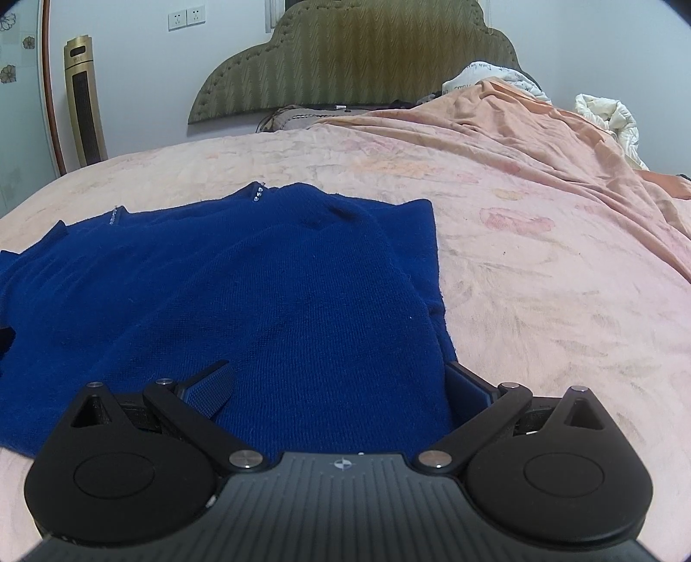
Question: Order the spot at pixel (169, 451) and the spot at pixel (415, 99) by distance to the camera: which is closest?
Answer: spot at pixel (169, 451)

Question: Tell me if the spot at pixel (234, 330) is beyond 40 centimetres from the camera. Answer yes or no.
Answer: no

Question: Which is closer: the spot at pixel (318, 155), the spot at pixel (319, 45)?
Answer: spot at pixel (318, 155)

Question: Give an estimate of the distance between the spot at pixel (169, 451) and the spot at pixel (415, 99). Use cm.
Answer: 176

